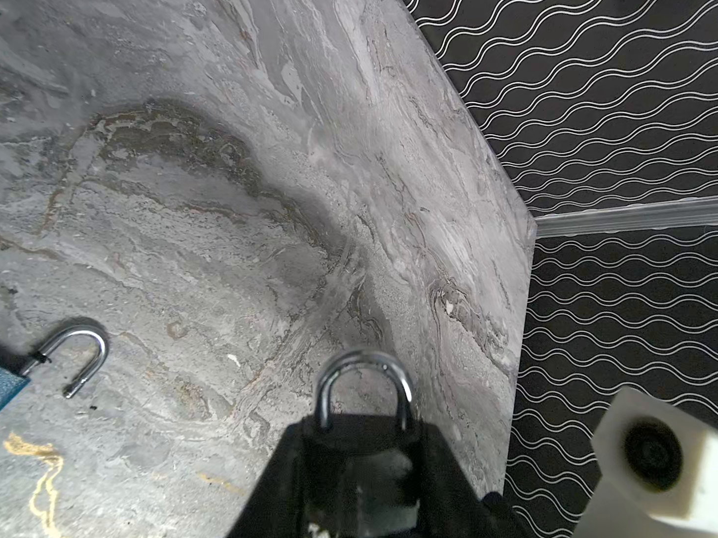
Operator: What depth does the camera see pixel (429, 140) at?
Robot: 47.3 cm
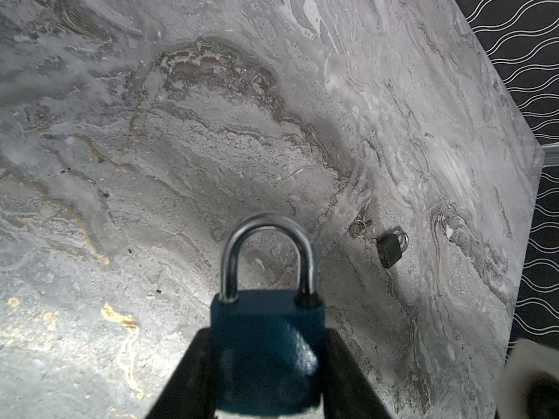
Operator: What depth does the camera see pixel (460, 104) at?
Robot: 43.2 cm
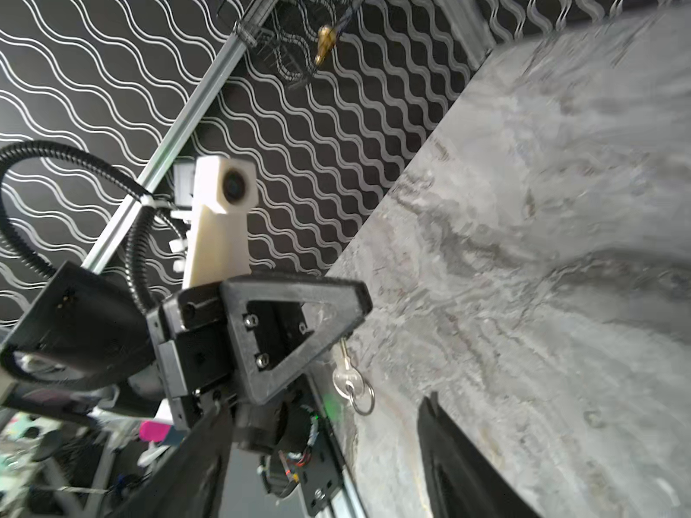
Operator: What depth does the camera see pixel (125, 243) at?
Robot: 51.3 cm
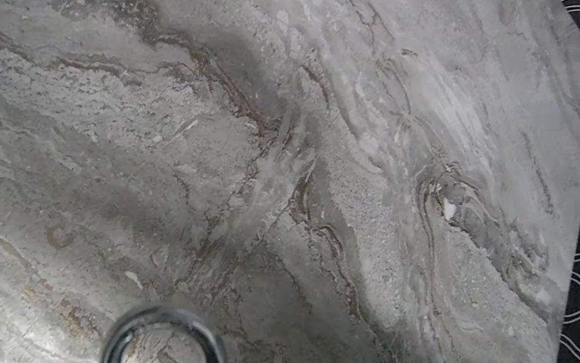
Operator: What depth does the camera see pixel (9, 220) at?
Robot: 18.4 cm
